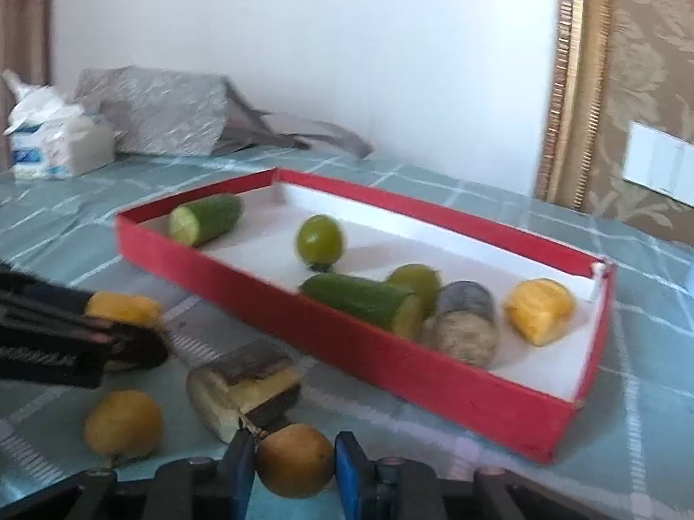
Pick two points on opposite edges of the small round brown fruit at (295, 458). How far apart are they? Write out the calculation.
True span ≈ 2.2 cm
Opposite edges: (295, 424), (295, 498)
Apparent span = 498 − 424 = 74 px
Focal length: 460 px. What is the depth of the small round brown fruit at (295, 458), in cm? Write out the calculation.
Distance from the camera = focal length × true span / apparent span = 460 × 2.2 / 74 = 13.7 cm
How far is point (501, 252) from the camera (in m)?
0.32
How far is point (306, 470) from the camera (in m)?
0.12
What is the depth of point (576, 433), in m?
0.19
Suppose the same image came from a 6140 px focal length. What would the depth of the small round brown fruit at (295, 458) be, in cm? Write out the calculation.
Distance from the camera = focal length × true span / apparent span = 6140 × 2.2 / 74 = 182.5 cm
